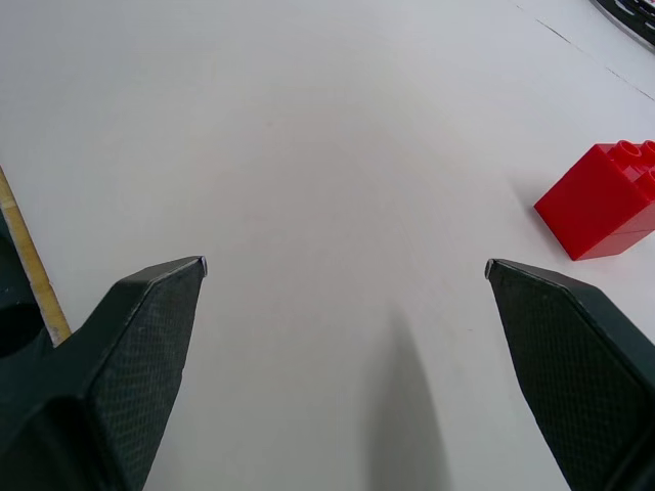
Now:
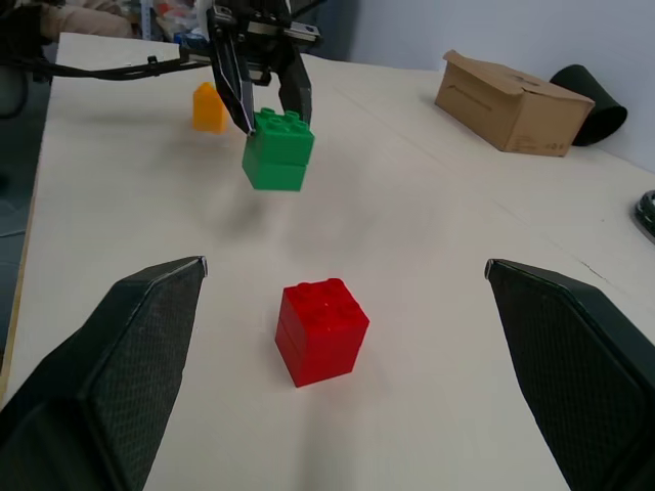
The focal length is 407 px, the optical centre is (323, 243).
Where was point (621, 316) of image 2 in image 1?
on the gripper
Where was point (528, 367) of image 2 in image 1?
on the gripper
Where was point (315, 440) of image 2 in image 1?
[316, 132]
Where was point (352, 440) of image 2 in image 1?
[349, 131]
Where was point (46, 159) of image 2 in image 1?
out of view
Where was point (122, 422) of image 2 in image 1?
on the gripper
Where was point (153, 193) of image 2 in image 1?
out of view
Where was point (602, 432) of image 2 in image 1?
on the gripper
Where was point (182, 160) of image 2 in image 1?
out of view
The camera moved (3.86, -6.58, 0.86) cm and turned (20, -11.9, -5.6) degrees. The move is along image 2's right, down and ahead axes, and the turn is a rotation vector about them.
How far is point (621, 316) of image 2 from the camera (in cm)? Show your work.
Same point in image 1: it moves with the camera, so can't triangulate
Depth ≈ 6.7 cm
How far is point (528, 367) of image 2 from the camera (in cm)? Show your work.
Same point in image 1: it moves with the camera, so can't triangulate
Depth ≈ 8.1 cm
